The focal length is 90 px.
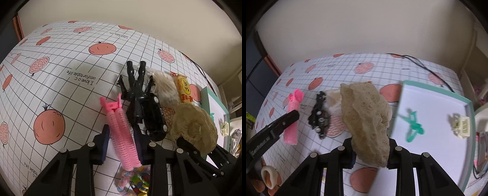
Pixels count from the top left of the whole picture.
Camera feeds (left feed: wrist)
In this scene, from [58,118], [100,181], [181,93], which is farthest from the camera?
[181,93]

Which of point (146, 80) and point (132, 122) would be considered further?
point (146, 80)

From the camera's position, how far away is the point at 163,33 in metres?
0.305

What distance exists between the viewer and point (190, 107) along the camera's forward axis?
109mm

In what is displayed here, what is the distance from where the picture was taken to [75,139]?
0.394 ft

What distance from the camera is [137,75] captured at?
0.610 ft

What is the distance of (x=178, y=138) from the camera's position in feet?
0.406

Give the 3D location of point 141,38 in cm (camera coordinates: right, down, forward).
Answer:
(7.4, -23.4, 26.8)

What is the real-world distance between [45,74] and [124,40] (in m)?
0.244

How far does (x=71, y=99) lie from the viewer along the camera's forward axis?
0.143 metres

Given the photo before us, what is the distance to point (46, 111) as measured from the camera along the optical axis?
0.125 metres

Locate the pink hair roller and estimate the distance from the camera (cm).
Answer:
(122, 136), 11.0 cm

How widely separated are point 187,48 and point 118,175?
540mm

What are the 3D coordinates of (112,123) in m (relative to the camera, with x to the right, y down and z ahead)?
(-0.010, 0.025, 0.117)

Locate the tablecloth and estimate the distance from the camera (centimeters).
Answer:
(63, 84), 15.1 centimeters

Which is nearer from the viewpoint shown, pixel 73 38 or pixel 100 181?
pixel 100 181

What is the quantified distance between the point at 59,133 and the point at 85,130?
4.6cm

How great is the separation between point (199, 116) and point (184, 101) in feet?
0.209

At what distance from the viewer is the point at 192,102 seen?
16.1 cm

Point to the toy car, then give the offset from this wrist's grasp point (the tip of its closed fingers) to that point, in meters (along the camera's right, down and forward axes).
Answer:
(154,116), offset (0.048, -0.017, -0.006)
